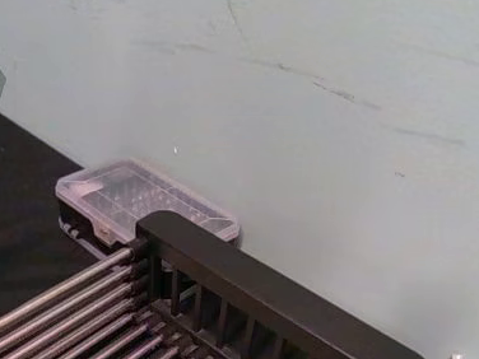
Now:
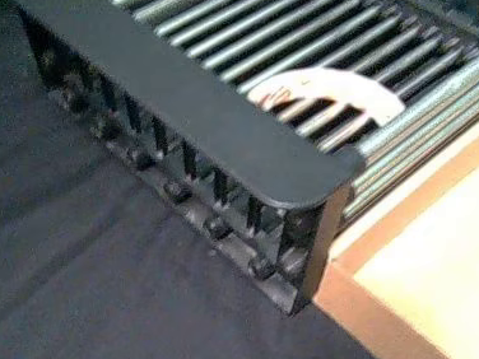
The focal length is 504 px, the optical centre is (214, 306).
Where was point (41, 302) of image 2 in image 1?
out of view
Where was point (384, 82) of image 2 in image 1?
out of view
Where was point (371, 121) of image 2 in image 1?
out of view
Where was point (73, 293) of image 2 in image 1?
out of view
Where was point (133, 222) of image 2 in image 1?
out of view
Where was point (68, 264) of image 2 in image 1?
out of view
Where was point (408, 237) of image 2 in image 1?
out of view
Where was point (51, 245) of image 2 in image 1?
out of view
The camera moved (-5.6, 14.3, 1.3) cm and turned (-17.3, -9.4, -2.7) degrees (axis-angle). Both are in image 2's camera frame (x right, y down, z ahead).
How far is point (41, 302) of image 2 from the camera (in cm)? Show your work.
Same point in image 1: out of view, so can't triangulate
Depth by eye ≈ 24.1 cm
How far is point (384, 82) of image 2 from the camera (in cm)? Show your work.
Same point in image 1: out of view, so can't triangulate
Depth by eye ≈ 29.8 cm
